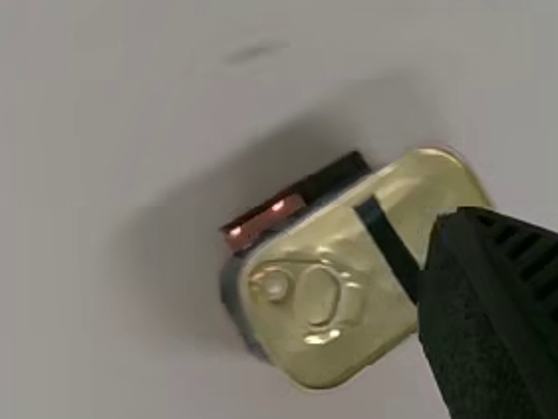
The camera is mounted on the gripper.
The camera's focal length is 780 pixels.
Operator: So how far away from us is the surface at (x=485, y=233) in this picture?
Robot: 10.9 centimetres
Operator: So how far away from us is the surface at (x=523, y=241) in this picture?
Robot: 10.7 centimetres
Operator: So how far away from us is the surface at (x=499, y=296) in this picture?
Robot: 9.8 centimetres
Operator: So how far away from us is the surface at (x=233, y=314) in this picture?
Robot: 31.0 centimetres
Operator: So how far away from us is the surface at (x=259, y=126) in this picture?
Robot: 32.0 centimetres
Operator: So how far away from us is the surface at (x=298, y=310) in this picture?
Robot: 26.6 centimetres
